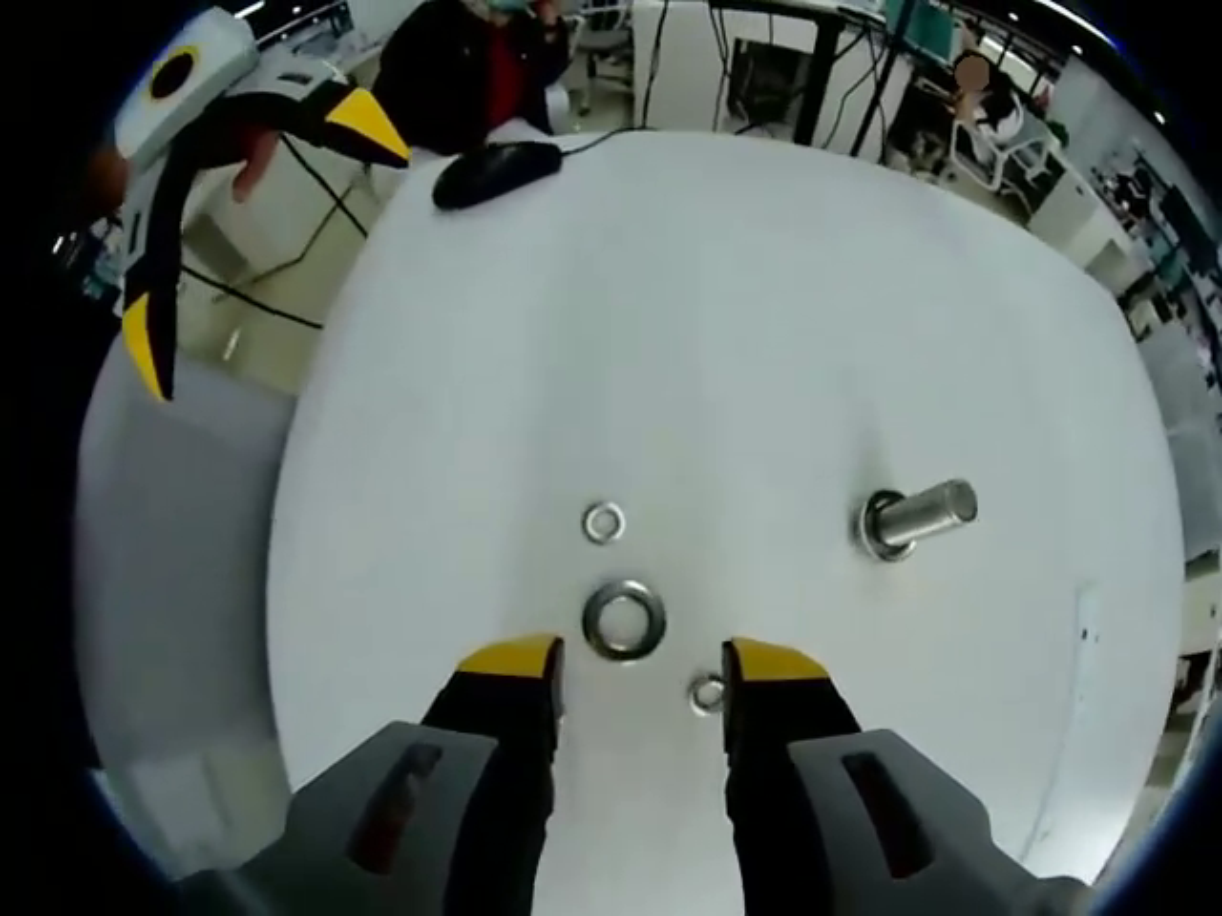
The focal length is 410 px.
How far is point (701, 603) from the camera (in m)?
0.166
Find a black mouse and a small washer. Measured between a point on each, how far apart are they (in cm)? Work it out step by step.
Black mouse: pixel (485, 172), depth: about 23.4 cm
Small washer: pixel (617, 590), depth: about 16.9 cm
Gap across the image: about 29.5 cm
Depth gap = 23.4 - 16.9 = 6.5 cm
Distance = sqrt(gap across the image^2 + depth gap^2) = sqrt(29.5^2 + 6.5^2) = 30.2 cm
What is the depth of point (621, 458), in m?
0.187
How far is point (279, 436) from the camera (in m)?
0.201
